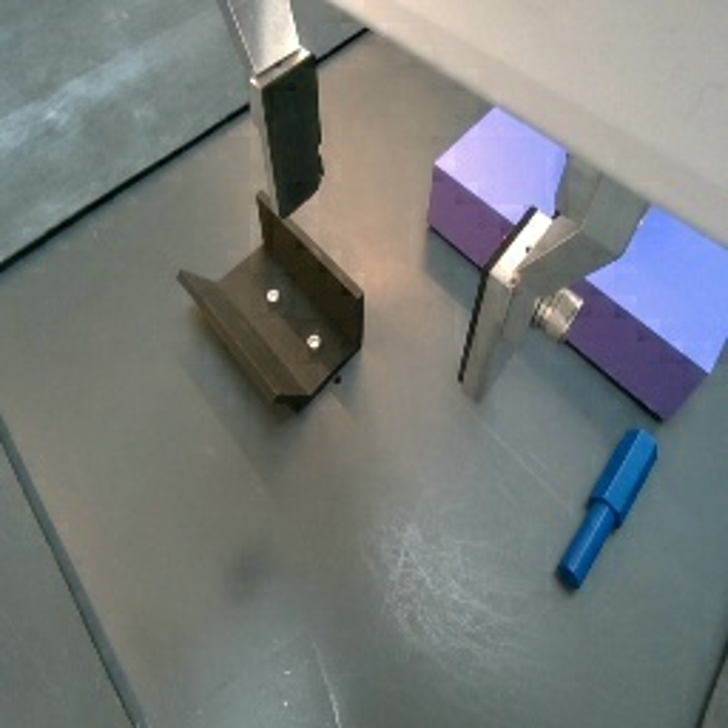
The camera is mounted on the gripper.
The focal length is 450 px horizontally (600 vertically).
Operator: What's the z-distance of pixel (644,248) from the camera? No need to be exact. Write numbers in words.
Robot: thirty-three centimetres
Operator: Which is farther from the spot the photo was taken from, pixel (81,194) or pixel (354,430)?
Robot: pixel (81,194)
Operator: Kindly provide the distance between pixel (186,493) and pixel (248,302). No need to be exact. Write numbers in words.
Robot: thirteen centimetres
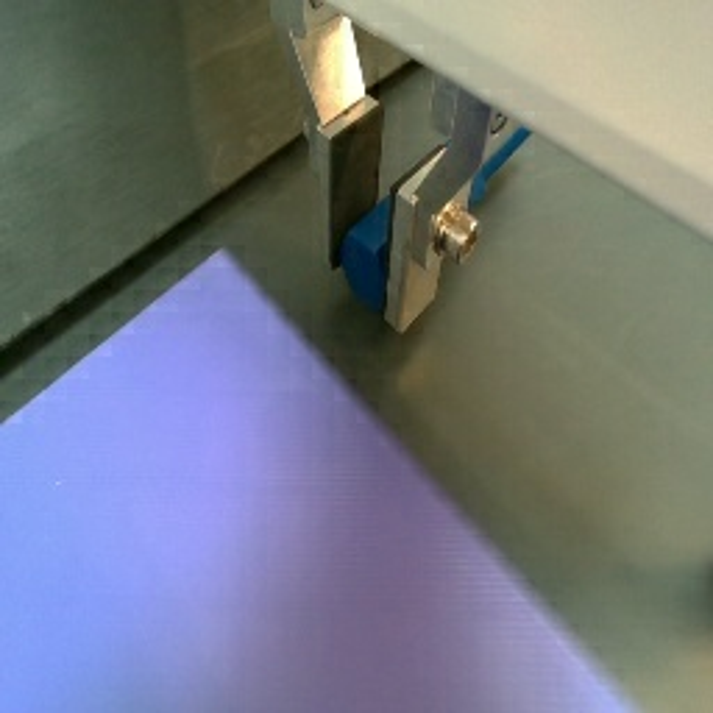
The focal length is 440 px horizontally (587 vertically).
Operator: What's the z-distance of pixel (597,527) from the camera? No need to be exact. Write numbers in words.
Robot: twelve centimetres
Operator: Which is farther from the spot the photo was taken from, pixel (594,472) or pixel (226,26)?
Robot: pixel (226,26)
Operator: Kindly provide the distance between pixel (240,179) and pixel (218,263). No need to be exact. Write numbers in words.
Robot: ten centimetres
